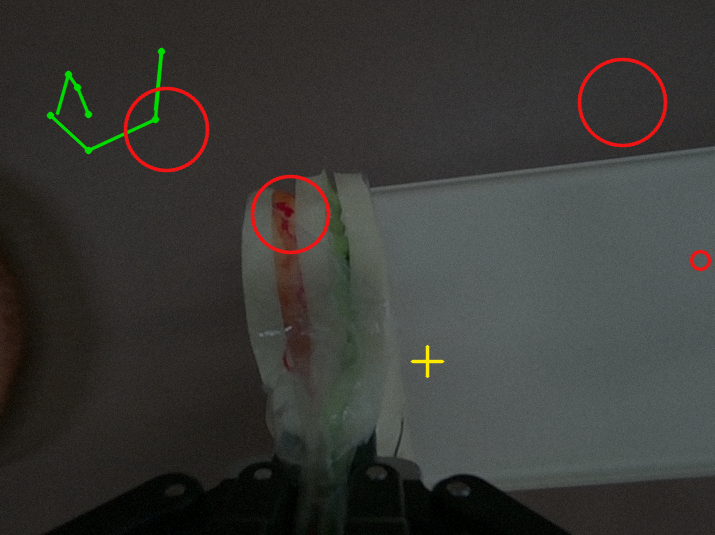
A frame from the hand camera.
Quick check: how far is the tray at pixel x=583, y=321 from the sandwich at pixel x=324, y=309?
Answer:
30.9 centimeters
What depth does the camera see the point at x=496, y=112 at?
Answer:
38.1 centimeters
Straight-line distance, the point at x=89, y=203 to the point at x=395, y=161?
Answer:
26.0 centimeters
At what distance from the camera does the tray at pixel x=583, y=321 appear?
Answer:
39.3 centimeters
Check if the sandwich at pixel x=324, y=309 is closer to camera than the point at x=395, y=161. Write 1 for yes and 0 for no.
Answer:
1
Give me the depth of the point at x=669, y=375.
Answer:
39.2 centimeters
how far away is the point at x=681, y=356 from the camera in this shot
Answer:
38.9 centimeters
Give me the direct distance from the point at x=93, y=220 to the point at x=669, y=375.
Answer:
49.7 centimeters
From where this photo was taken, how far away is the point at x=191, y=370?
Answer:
43.4 centimeters
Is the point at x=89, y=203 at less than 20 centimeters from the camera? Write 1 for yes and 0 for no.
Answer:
0
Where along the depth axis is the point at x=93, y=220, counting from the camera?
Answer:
42.4 centimeters
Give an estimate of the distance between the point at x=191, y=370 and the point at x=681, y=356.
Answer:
41.1 centimeters
